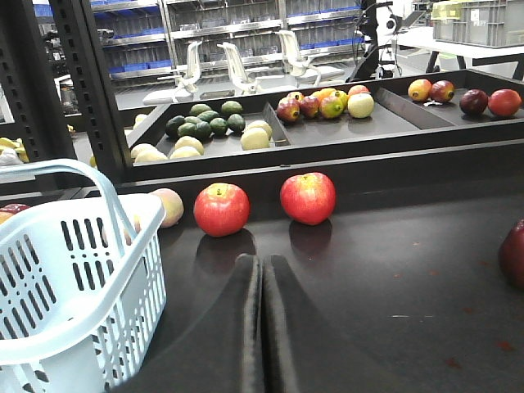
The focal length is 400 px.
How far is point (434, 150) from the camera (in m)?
0.80
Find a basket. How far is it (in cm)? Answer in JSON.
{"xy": [83, 299], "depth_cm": 58.5}
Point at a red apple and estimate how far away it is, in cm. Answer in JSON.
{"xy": [308, 196], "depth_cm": 68.7}
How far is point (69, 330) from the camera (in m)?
0.31
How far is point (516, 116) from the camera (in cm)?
115.2
